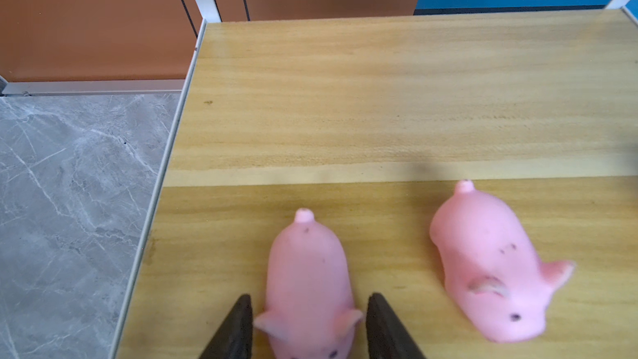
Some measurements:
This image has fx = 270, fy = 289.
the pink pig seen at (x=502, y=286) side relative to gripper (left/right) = Right.
